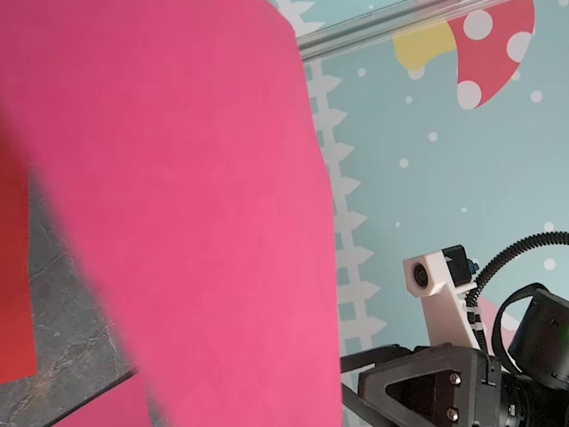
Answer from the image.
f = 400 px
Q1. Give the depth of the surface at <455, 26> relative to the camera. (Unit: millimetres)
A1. Its depth is about 668 millimetres.

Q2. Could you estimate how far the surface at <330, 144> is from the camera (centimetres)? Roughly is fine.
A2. 74 centimetres from the camera.

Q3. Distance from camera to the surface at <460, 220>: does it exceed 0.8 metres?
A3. no

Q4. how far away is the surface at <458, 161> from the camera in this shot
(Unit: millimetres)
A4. The camera is 653 millimetres from the surface at <458, 161>.

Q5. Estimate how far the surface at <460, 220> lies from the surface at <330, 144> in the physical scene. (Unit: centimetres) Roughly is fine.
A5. ~27 centimetres

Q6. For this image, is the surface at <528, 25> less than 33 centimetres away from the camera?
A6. no

